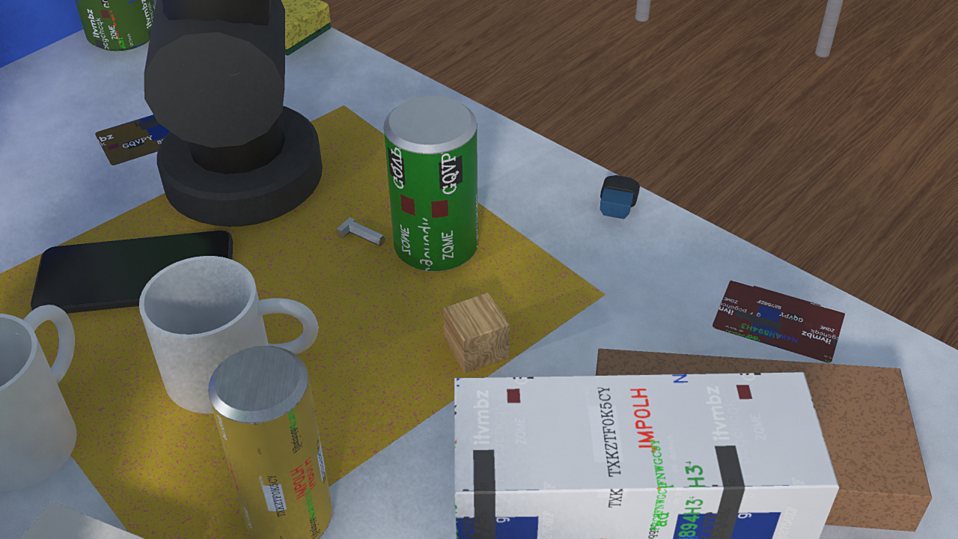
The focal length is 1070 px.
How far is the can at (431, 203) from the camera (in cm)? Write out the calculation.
Actual size ≈ 13.2 cm
Edges: (430, 96), (432, 271)
Apparent size = √((432 − 430)² + (271 − 96)²) = 175 px
Distance = focal length × actual size / apparent size = 1070 × 13.2 / 175 = 80.7 cm
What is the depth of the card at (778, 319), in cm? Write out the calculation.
Actual size ≈ 8.6 cm
Edges: (721, 303), (838, 337)
Apparent size = √((838 − 721)² + (337 − 303)²) = 122 px
Distance = focal length × actual size / apparent size = 1070 × 8.6 / 122 = 75.4 cm
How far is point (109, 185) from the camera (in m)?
0.89
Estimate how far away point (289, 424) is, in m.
0.56
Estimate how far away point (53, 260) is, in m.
0.82
